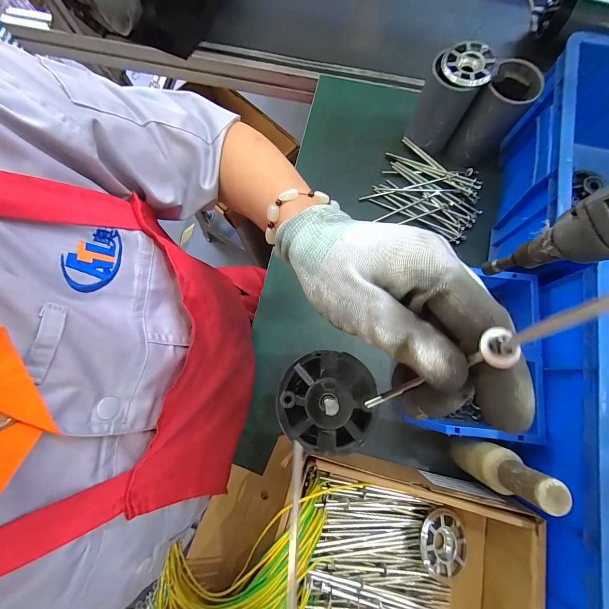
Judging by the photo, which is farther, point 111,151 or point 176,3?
point 176,3

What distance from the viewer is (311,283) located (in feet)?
0.519

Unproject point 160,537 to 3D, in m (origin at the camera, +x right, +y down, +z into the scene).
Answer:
(-0.114, 0.183, 0.227)

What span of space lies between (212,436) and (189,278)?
0.157 m

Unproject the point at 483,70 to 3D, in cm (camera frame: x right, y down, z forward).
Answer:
(24.3, -31.8, 39.2)

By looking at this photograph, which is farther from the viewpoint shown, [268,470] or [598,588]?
[268,470]

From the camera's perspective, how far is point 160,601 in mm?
368

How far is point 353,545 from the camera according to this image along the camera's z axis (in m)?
0.355

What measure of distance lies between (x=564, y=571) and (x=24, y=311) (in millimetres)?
500

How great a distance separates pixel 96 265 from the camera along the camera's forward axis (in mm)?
188

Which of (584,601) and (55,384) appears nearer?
(55,384)

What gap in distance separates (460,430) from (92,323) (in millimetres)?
385

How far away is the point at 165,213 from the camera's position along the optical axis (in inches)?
10.51

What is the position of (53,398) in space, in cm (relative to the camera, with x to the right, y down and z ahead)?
(-14.1, 5.3, 16.2)

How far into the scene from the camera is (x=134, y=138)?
0.692 ft

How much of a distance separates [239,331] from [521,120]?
0.506 m

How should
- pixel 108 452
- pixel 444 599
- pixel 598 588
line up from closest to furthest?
pixel 108 452
pixel 598 588
pixel 444 599

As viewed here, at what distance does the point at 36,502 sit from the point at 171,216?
0.224 m

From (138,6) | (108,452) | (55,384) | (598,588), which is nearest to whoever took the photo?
(55,384)

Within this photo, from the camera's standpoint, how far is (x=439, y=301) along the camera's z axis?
0.400 ft

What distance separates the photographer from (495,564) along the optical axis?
33.4cm

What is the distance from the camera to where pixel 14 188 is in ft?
0.494

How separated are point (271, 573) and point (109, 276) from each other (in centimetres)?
32.9
